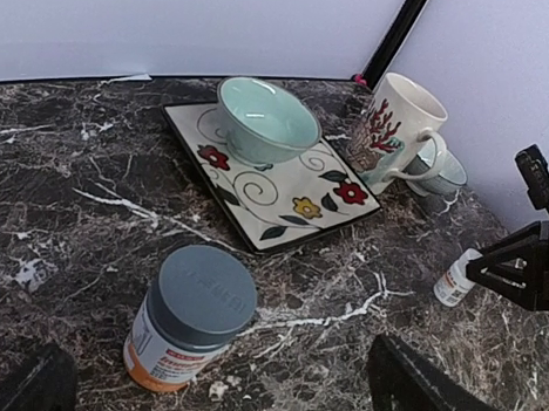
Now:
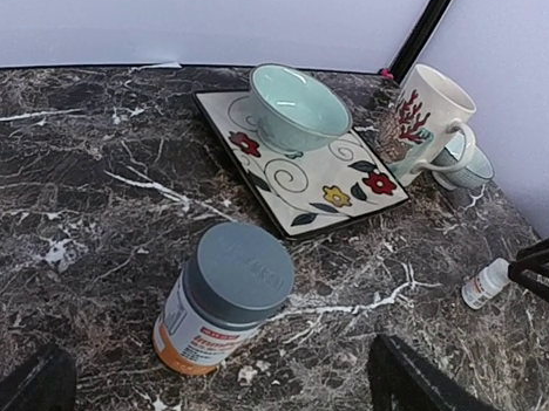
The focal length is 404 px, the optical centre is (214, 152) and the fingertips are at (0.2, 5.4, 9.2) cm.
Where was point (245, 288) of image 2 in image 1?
[207, 312]
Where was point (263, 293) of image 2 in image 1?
[225, 316]
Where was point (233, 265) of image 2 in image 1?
[194, 290]
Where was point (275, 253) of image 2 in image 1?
[236, 275]
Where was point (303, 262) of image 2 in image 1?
[273, 276]
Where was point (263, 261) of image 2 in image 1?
[224, 284]
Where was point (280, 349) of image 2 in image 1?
[251, 364]
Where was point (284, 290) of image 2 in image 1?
[246, 312]
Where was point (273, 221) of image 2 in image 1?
[242, 236]
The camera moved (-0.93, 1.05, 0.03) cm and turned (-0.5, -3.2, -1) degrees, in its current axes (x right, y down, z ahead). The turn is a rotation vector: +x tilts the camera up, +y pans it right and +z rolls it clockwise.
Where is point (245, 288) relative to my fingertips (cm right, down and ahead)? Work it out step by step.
In image 1: (207, 312)
Lens distortion: too large to triangulate
Depth by eye ≈ 17.9 cm
Right of the camera ≈ 1.5 cm
Down from the camera ≈ 6.3 cm
Offset = (right, down, depth) - fingertips = (1.5, 6.3, 17.9) - (0.2, 5.4, 9.2) = (1.3, 0.9, 8.7) cm
Between the fingers? no
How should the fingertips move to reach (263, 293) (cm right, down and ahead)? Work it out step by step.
In image 1: (225, 316)
Lens distortion: too large to triangulate
Depth by eye ≈ 18.0 cm
Right of the camera ≈ 2.3 cm
Down from the camera ≈ 6.6 cm
Offset = (right, down, depth) - fingertips = (2.3, 6.6, 18.0) - (0.2, 5.4, 9.2) = (2.1, 1.2, 8.8) cm
Between the fingers? no
